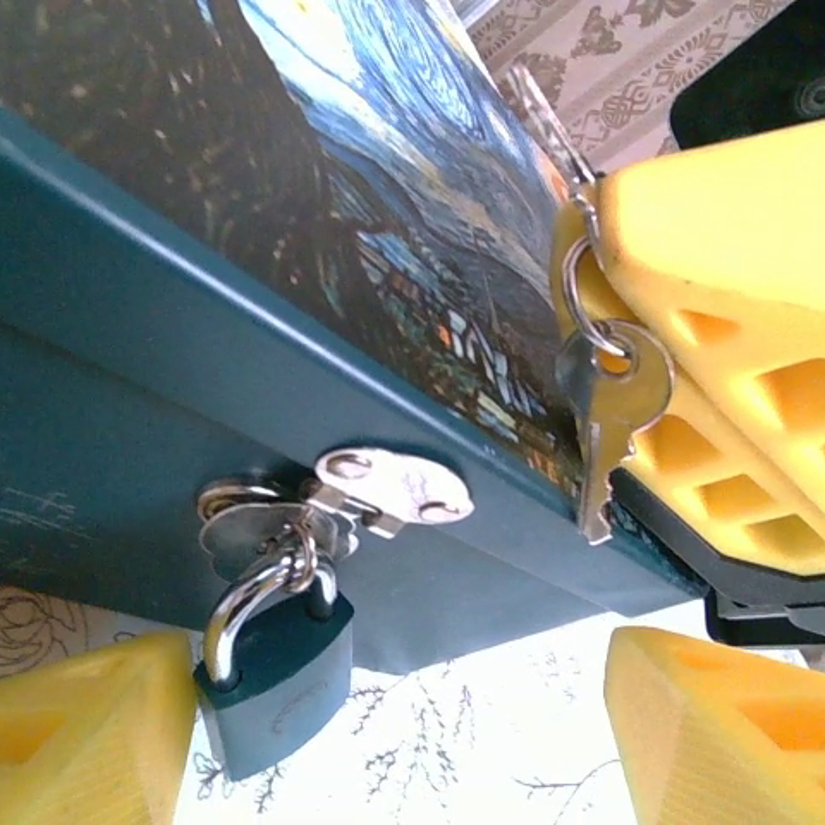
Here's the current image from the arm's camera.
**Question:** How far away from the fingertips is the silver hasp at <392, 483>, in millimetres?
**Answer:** approximately 30 millimetres

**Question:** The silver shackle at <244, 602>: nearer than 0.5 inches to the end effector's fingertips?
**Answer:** no

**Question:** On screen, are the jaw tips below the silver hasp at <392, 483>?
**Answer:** yes

